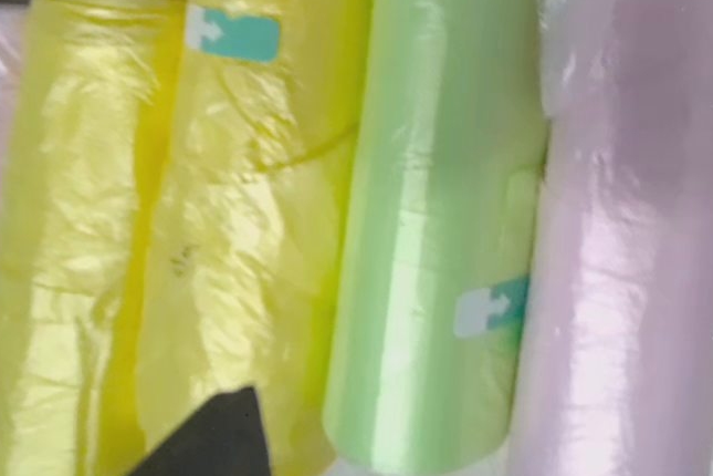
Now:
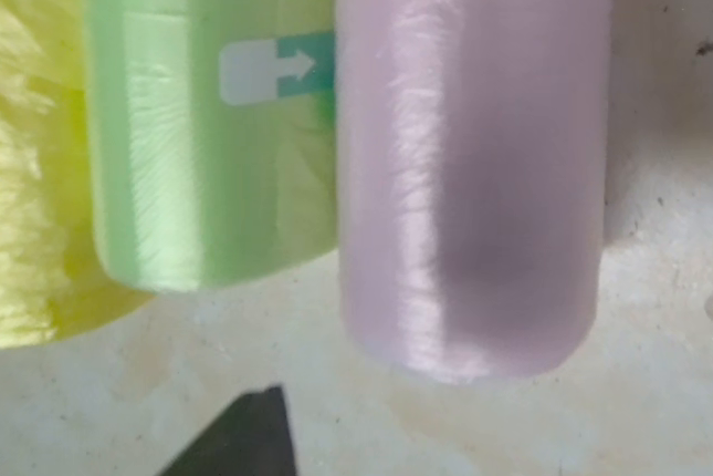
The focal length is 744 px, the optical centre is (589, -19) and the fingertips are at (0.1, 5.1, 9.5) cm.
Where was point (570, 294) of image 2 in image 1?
out of view
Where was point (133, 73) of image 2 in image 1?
[393, 309]
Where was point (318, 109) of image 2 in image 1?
[509, 338]
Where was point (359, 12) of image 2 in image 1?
[563, 283]
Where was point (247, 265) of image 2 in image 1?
[447, 460]
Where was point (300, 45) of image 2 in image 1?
[503, 290]
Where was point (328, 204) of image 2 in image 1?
[505, 412]
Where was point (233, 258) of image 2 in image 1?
[438, 455]
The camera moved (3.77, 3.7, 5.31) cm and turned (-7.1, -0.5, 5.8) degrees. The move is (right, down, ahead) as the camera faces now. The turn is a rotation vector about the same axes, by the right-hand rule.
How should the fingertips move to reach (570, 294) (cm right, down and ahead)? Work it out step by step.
Same point in image 1: out of view, so can't triangulate
Depth by eye ~ 12.6 cm
Right of the camera ~ -0.3 cm
Down from the camera ~ 4.9 cm
From the fingertips = (right, down, depth) - fingertips = (-0.3, 4.9, 12.6) - (0.1, 5.1, 9.5) = (-0.4, -0.2, 3.1) cm
Is that point where the fingertips would close? no
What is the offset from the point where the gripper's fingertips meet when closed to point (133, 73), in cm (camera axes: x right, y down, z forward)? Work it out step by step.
Same point in image 1: (393, 309)
Lens distortion: small
Without the rotation = (393, 309) rotated by (7.1, 0.5, -5.8) degrees = (437, 220)
Parallax in x = 437 - 133 = 304 px
Pixels from centre = 437 - 589 = -152 px
Depth = (focal length * move right - pixels from centre * move ahead) / parallax = (744 * 3.77 - (-152) * 5.31) / 304 = (2804.88 - (-807.12)) / 304 = 3612 / 304 = 11.9 cm
Right of the camera = (x - centre x) * depth / focal length = (133 - 589) * 11.9 / 744 = -7.3 cm
Down from the camera = (y - centre y) * depth / focal length = (73 - (-19)) * 11.9 / 744 = 1.5 cm
From the fingertips = (right, down, depth) - fingertips = (-7.3, 1.5, 11.9) - (0.1, 5.1, 9.5) = (-7.4, -3.6, 2.4) cm
Is that point where the fingertips would close? no
